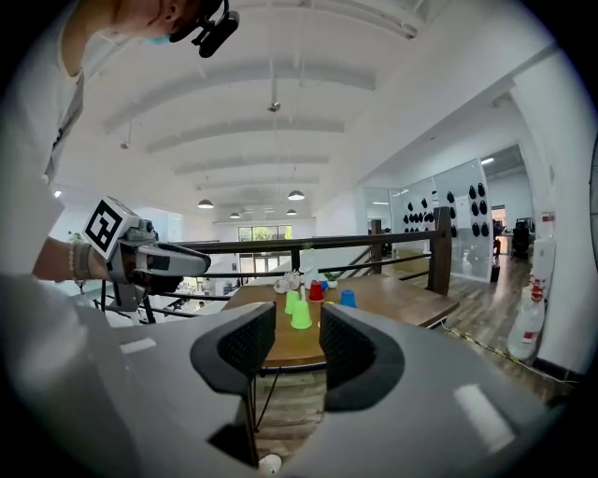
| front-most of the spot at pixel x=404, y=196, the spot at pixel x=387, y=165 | the spot at pixel x=387, y=165 |
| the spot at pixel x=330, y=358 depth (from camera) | 0.09 m |
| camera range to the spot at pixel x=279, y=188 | 5.62 m |
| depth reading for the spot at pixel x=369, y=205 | 3.81 m |
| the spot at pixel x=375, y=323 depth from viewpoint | 0.07 m |
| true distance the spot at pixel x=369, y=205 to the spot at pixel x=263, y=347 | 4.42 m |
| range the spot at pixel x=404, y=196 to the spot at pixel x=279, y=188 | 4.49 m |
